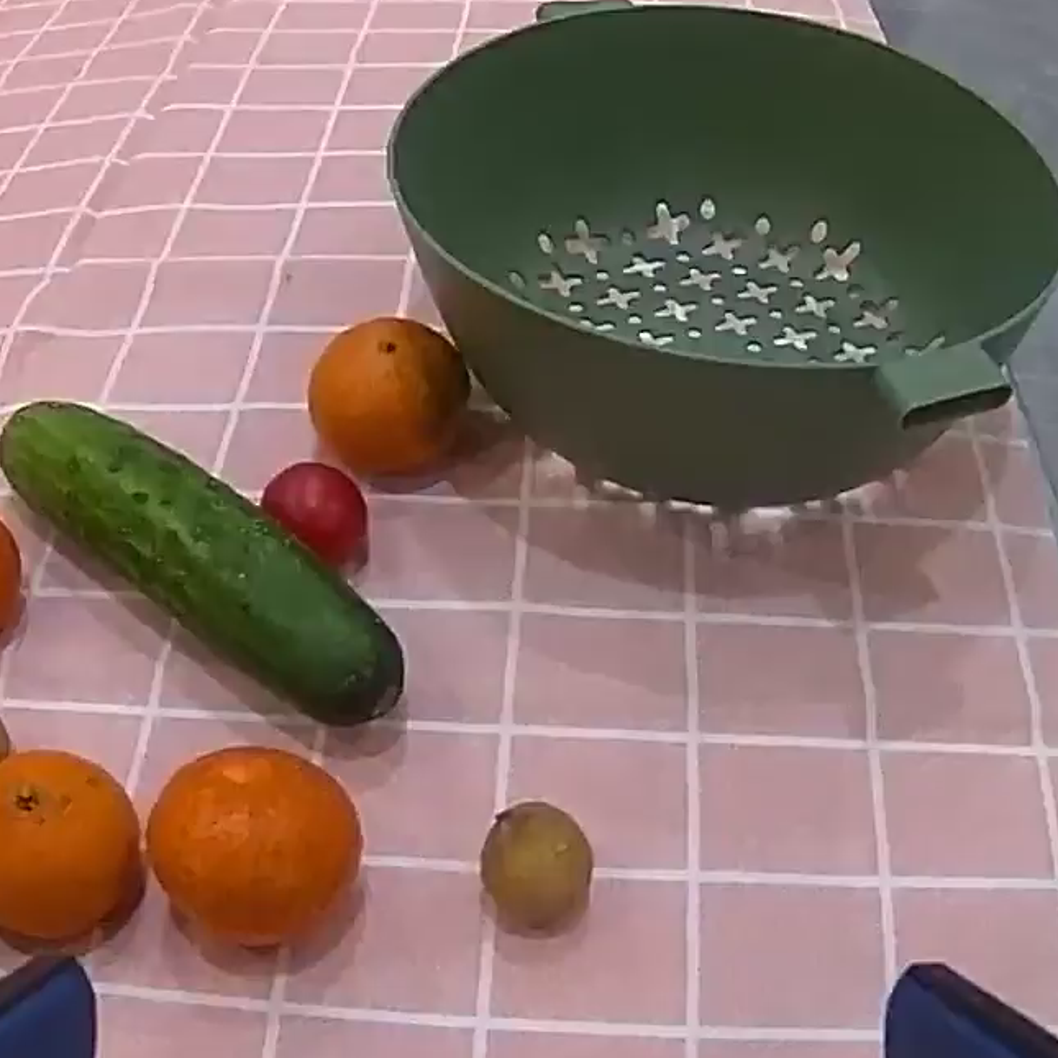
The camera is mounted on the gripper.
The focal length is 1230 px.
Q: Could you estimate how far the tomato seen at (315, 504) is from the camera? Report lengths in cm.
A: 32.9 centimeters
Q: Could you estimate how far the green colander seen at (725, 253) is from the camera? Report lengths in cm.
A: 42.1 centimeters
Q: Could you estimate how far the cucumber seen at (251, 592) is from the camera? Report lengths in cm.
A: 29.7 centimeters
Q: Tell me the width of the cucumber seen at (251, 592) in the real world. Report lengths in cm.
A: 3.5 centimeters
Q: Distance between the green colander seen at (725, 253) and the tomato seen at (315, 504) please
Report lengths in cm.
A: 19.3 centimeters
